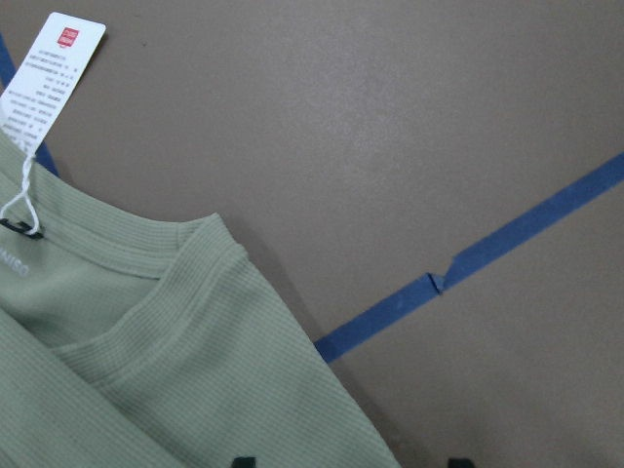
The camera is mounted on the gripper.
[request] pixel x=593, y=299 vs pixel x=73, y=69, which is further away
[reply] pixel x=73, y=69
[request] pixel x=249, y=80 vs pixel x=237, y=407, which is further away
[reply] pixel x=249, y=80
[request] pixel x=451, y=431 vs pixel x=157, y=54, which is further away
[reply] pixel x=157, y=54
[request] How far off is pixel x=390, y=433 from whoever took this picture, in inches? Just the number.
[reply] 6.6
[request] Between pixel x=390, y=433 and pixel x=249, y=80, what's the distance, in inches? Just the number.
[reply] 6.8
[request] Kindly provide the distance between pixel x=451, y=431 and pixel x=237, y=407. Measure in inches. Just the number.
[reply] 3.2
